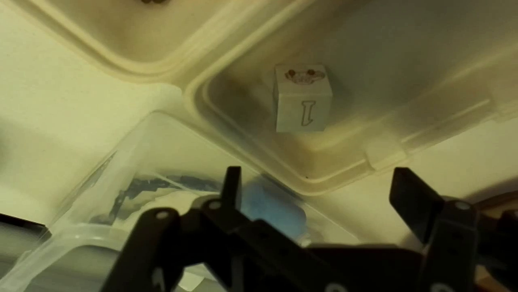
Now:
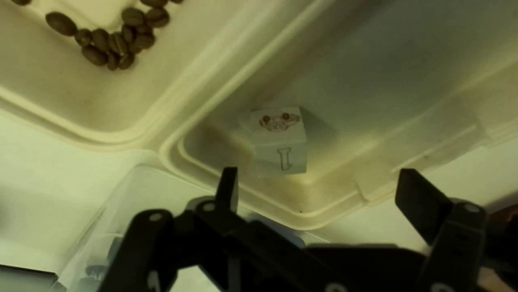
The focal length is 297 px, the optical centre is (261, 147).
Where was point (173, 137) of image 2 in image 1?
[204, 74]
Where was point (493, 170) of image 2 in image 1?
[487, 155]
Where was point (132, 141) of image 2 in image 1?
[162, 75]
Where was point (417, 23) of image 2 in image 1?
out of view
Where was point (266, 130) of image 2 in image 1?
[292, 82]
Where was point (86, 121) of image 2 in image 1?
[118, 47]
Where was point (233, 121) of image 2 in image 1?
[256, 75]
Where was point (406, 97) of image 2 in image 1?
[426, 67]
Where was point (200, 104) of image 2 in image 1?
[239, 40]
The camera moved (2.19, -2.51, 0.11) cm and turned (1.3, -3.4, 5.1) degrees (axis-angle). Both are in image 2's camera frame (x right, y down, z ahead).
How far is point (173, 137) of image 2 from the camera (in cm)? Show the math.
In image 1: (204, 74)
Lens distortion: small
Without the rotation = (204, 74) rotated by (-1.3, 3.4, -5.1) degrees = (216, 86)
Parallax in y = 86 - 137 = -51 px
Pixels from centre = 86 - 147 = -61 px
Depth = (focal length * move down - pixels from centre * move ahead) / parallax = (297 * (-2.51) - (-61) * 0.11) / (-51) = (-745.47 - (-6.71)) / (-51) = -738.76 / (-51) = 14.5 cm
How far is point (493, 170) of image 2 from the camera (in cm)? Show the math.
In image 1: (487, 155)
Lens distortion: small
Without the rotation = (487, 155) rotated by (-1.3, 3.4, -5.1) degrees = (516, 140)
Parallax in y = 140 - 170 = -30 px
Pixels from centre = 140 - 147 = -7 px
Depth = (focal length * move down - pixels from centre * move ahead) / parallax = (297 * (-2.51) - (-7) * 0.11) / (-30) = (-745.47 - (-0.77)) / (-30) = -744.7 / (-30) = 24.8 cm
